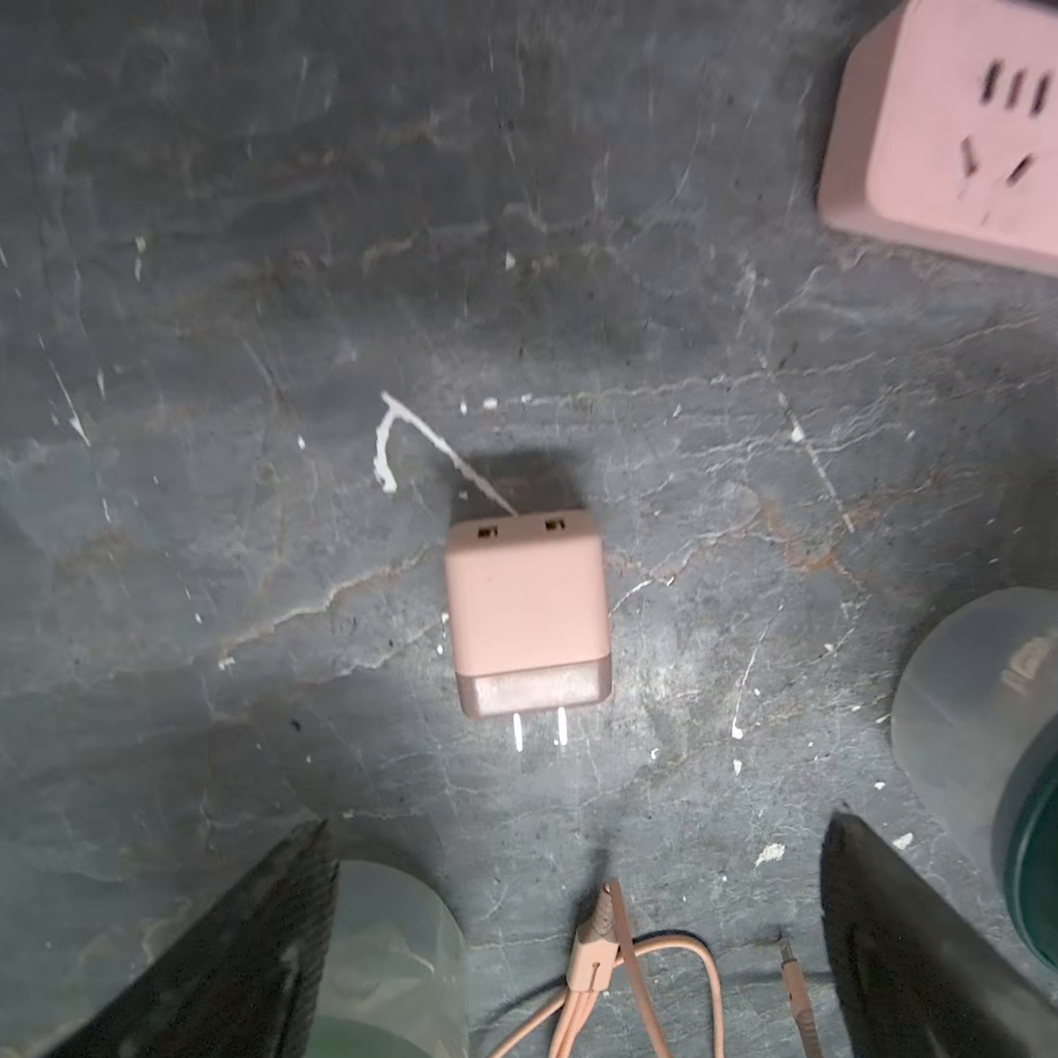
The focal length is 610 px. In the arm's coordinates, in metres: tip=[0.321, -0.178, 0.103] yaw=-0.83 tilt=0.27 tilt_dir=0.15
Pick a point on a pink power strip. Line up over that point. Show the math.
Pink power strip: at (1039, 141)
Where the gripper would land: (540, 669)
Offset right in the image ≈ 0.119 m
Offset up in the image ≈ 0.117 m
Image right, in the arm's axes = (cos(yaw), sin(yaw)) = (cos(-0.83), sin(-0.83)) = (0.675, -0.738)
Image up, in the arm's axes = (-sin(yaw), cos(yaw)) = (0.738, 0.675)
Move = offset right · image right + offset up · image up = 0.119 · (0.675, -0.738) + 0.117 · (0.738, 0.675) = (0.167, -0.009) m
Target = tip + move = (0.321, -0.178) + (0.167, -0.009) = (0.488, -0.187) m
Length of the move = √(0.167² + (-0.009)²) = 0.167 m
Lined up before moving (within 0.02 m)? 0.167 ≥ 0.02, so no
